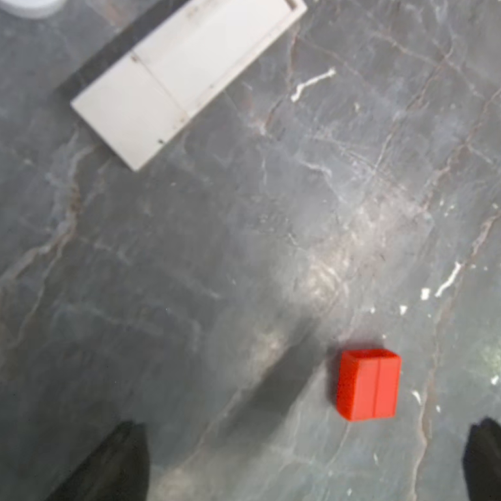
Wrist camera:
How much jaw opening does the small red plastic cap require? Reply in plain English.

The small red plastic cap: about 0.7 inches.

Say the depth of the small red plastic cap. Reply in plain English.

The camera is 4.8 inches from the small red plastic cap.

